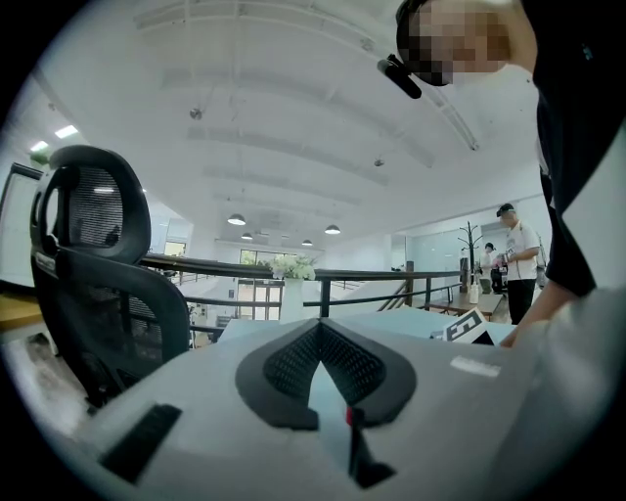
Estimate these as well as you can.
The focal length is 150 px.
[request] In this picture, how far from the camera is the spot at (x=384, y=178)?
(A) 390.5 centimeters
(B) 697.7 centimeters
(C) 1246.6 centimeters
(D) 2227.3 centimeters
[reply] A
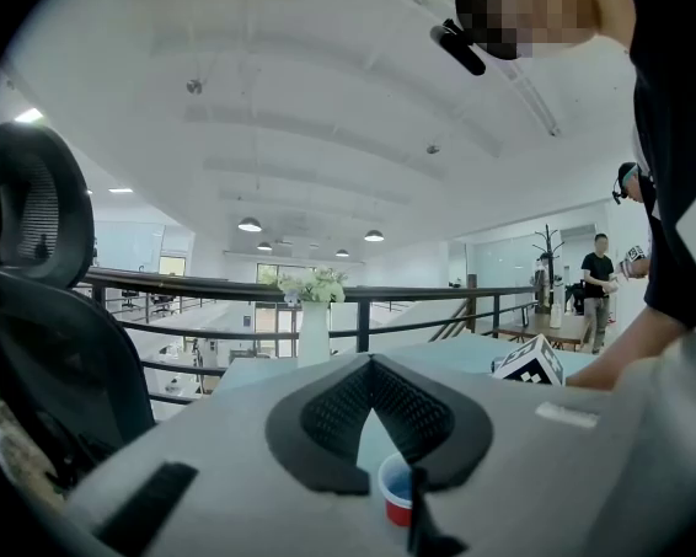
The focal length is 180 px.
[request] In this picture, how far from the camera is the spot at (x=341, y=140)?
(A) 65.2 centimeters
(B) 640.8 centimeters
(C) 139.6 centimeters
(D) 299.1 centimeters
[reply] D
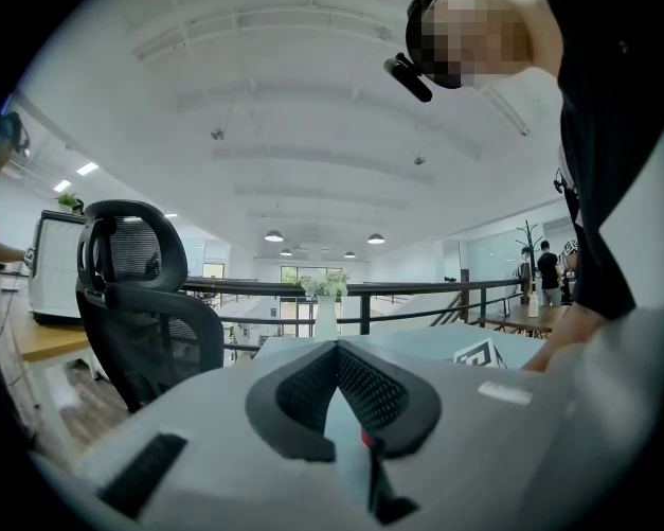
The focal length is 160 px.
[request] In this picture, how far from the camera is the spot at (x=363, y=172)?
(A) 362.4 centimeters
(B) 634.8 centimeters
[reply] A
